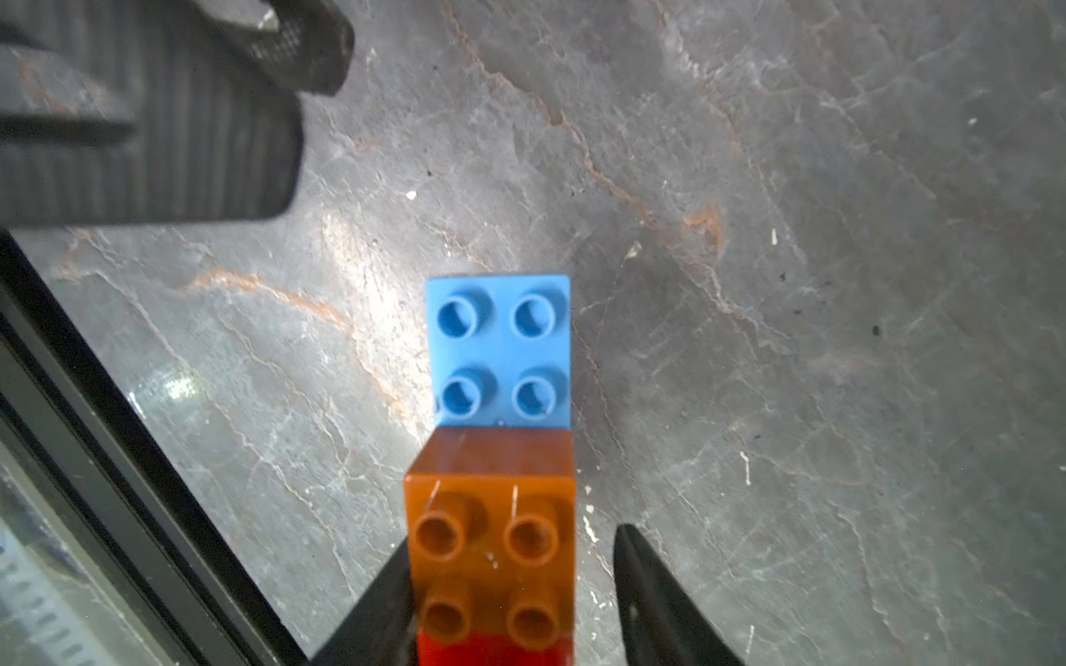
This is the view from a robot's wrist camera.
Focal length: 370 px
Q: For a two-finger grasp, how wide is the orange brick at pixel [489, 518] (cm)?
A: Around 3 centimeters, I'd say.
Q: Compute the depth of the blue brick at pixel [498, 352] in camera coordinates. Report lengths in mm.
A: The blue brick at pixel [498, 352] sits about 82 millimeters away.
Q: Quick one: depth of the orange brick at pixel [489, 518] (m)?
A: Roughly 0.07 meters.
